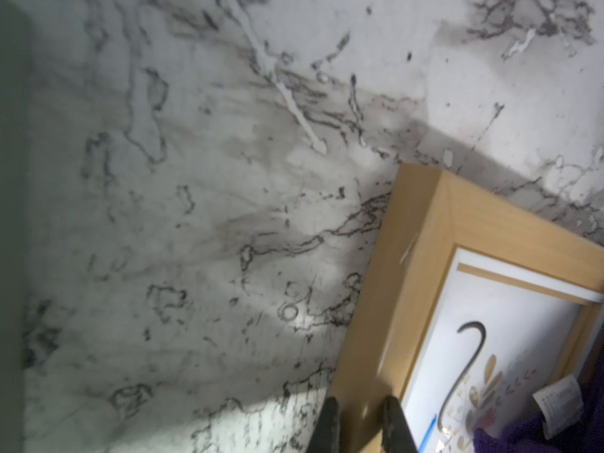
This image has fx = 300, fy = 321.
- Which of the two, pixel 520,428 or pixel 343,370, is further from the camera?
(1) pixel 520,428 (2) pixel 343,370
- 1
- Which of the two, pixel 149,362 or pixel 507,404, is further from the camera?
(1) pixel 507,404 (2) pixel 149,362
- 1
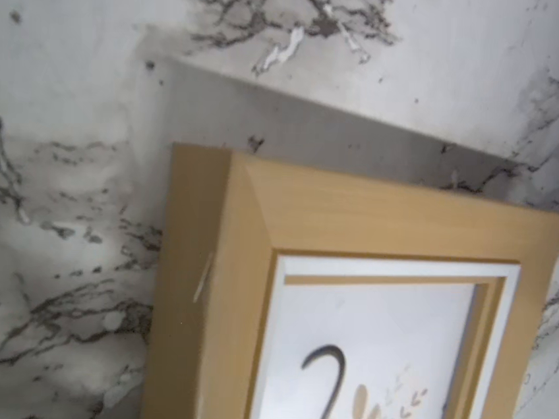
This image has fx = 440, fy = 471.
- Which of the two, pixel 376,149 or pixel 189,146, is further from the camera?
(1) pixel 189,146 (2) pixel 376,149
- 2
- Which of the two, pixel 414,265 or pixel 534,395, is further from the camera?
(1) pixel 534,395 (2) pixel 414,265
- 1
